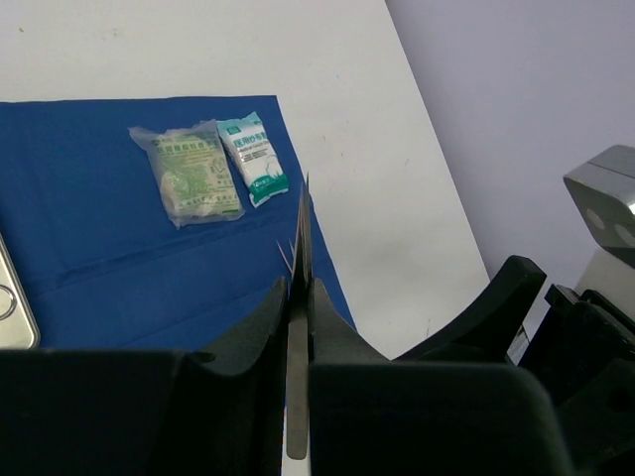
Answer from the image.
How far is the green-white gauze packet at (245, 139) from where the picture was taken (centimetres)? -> roughly 44.4 cm
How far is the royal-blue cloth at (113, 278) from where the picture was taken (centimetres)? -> roughly 35.1 cm
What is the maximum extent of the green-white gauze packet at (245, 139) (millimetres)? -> roughly 97 mm
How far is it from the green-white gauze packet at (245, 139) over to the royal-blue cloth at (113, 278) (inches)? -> roughly 8.1 in
